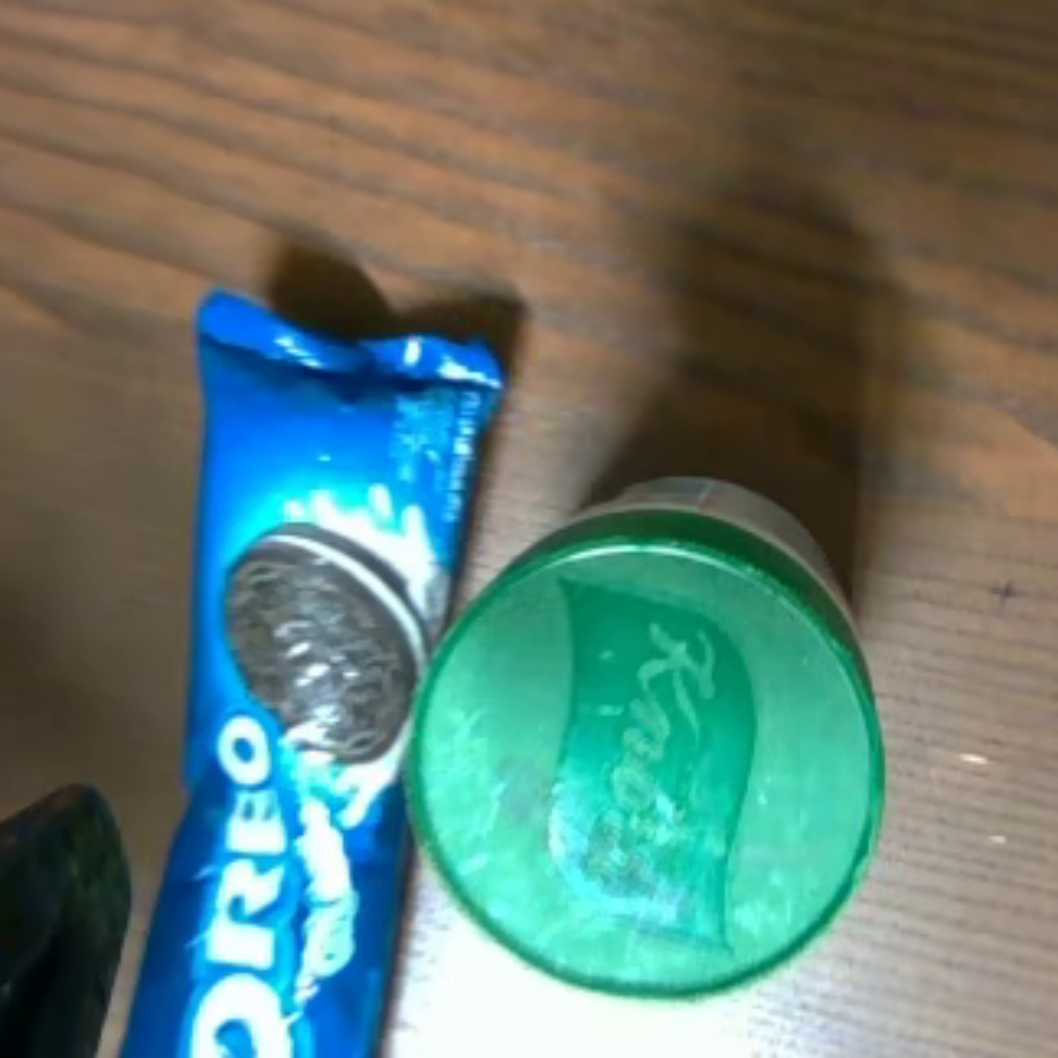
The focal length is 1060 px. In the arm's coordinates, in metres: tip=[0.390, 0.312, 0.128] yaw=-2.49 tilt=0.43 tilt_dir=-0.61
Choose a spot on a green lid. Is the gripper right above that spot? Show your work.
Green lid: at (648, 739)
Where the gripper would land: (681, 731)
Gap right in the image ≈ -0.005 m
Gap up in the image ≈ -0.001 m
Image right, in the arm's axes = (cos(yaw), sin(yaw)) = (cos(-2.49), sin(-2.49)) = (-0.795, -0.606)
Image up, in the arm's axes = (-sin(yaw), cos(yaw)) = (0.606, -0.795)
Move = gap right × image right + gap up × image up = -0.005 × (-0.795, -0.606) + (-0.001) × (0.606, -0.795) = (0.003, 0.004) m
New position = tip + move = (0.390, 0.312) + (0.003, 0.004) = (0.393, 0.316) m
Length of the move = √(0.003² + 0.004²) = 0.005 m
Lined up (within 0.02 m)? 0.005 < 0.02, so yes
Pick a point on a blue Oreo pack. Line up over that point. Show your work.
Blue Oreo pack: at (351, 422)
Where the gripper would land: (681, 731)
Gap right in the image ≈ -0.070 m
Gap up in the image ≈ 0.042 m
Image right, in the arm's axes = (cos(yaw), sin(yaw)) = (cos(-2.49), sin(-2.49)) = (-0.795, -0.606)
Image up, in the arm's axes = (-sin(yaw), cos(yaw)) = (0.606, -0.795)
Move = gap right × image right + gap up × image up = -0.070 × (-0.795, -0.606) + 0.042 × (0.606, -0.795) = (0.081, 0.009) m
New position = tip + move = (0.390, 0.312) + (0.081, 0.009) = (0.471, 0.321) m
Length of the move = √(0.081² + 0.009²) = 0.081 m
Lined up before the move (within 0.02 m)? 0.081 ≥ 0.02, so no
